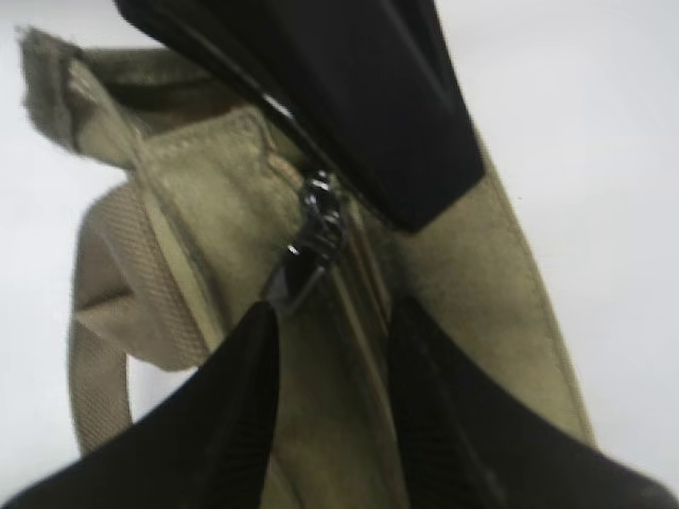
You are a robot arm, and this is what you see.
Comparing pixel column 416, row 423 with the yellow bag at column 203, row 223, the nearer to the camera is pixel column 416, row 423.
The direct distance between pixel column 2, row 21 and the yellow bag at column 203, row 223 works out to 309 mm.
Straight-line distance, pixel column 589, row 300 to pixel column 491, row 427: 297 mm.
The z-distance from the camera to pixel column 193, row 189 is 129 mm.
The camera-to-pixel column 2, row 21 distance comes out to 339 mm.
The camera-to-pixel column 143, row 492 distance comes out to 57 mm.
